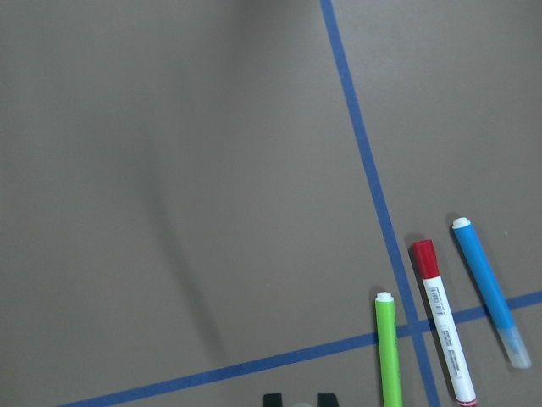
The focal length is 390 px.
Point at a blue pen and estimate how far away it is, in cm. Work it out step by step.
Position in the image: (466, 233)
Opposite edges: (458, 218), (524, 368)
Apparent span = sqrt((524 - 458)^2 + (368 - 218)^2) = 164 px
True span ≈ 13.7 cm
Depth = focal length * true span / apparent span = 390 * 13.7 / 164 = 32.6 cm
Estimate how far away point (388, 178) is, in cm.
34.8
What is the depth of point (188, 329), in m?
0.347
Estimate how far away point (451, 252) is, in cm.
34.4
